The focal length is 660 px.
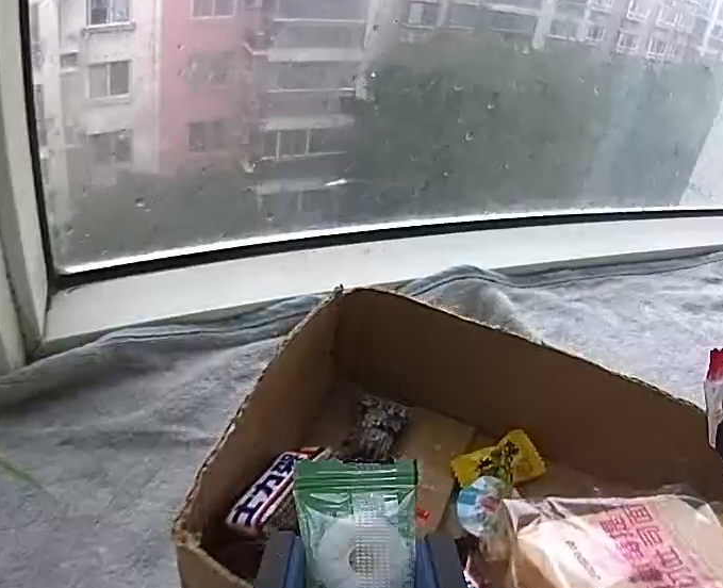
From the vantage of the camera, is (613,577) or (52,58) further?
(52,58)

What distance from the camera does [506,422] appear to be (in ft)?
1.097

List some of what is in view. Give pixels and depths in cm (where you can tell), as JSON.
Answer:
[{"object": "grey blanket-covered windowsill", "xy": [33, 580], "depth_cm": 23.7}, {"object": "green ring-mint packet", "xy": [358, 569]}, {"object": "yellow candy", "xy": [498, 462], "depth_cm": 31.3}, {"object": "pink-printed bread pack", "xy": [650, 580], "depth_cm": 21.5}, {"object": "cardboard box", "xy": [268, 412], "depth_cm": 27.7}]

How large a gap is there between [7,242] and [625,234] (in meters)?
0.463

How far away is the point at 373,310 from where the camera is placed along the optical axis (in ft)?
1.087

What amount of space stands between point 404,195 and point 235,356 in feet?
0.527

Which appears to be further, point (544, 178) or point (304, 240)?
point (544, 178)

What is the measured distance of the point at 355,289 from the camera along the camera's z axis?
0.329 m

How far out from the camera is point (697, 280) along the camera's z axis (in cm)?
52.5

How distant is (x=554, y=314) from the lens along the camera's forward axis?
0.445 metres

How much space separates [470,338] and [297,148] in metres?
0.155

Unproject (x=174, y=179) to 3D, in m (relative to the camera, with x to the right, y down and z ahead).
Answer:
(-0.106, -0.067, 0.361)

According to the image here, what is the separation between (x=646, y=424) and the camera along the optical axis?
30.7 cm

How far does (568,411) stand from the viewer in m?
0.320

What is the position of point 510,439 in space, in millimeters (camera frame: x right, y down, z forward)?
(77, 73, 324)

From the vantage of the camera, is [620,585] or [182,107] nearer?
[620,585]

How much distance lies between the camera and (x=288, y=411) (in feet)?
0.966

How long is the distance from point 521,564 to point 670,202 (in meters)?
0.447
